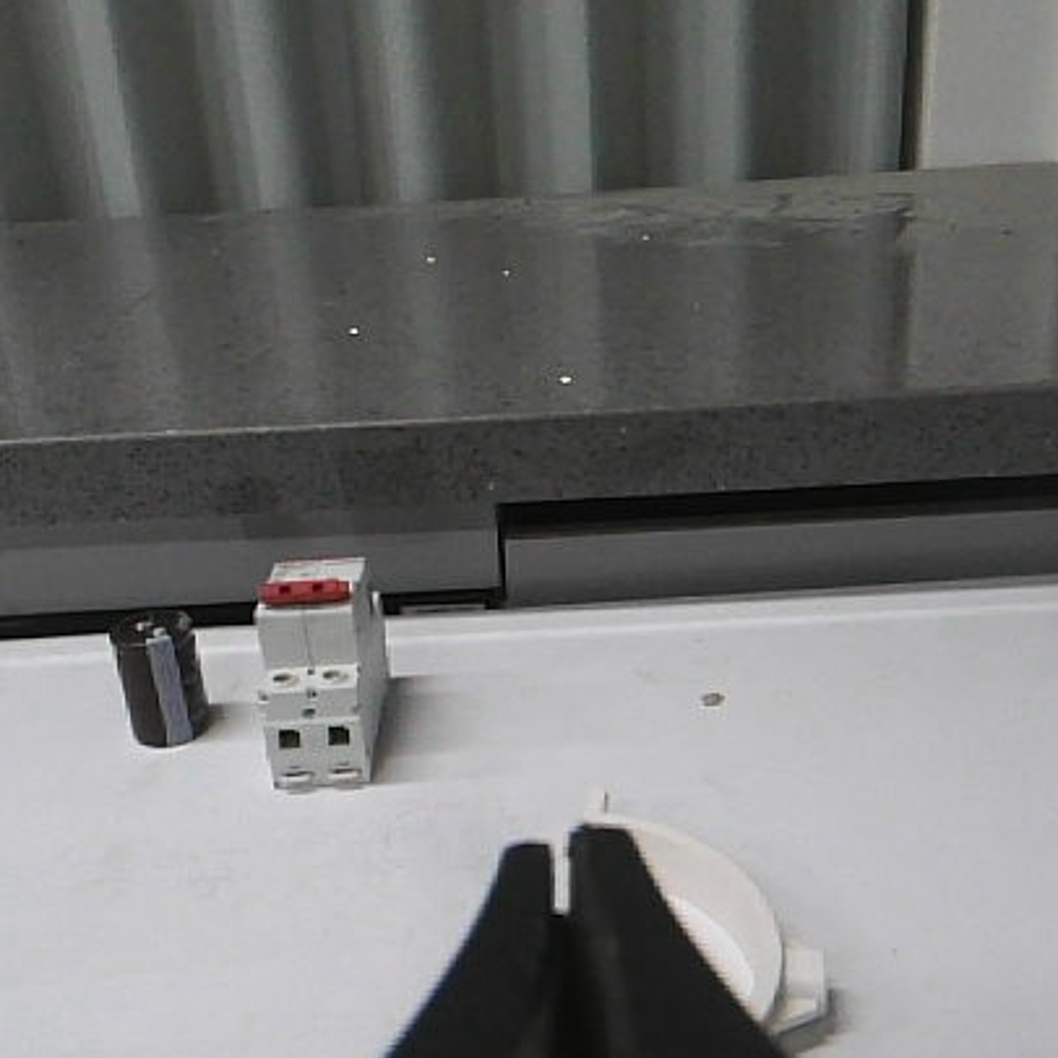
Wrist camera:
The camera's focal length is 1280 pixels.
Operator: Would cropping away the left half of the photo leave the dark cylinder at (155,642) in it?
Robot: No
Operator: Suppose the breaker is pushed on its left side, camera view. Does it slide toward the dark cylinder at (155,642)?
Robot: No
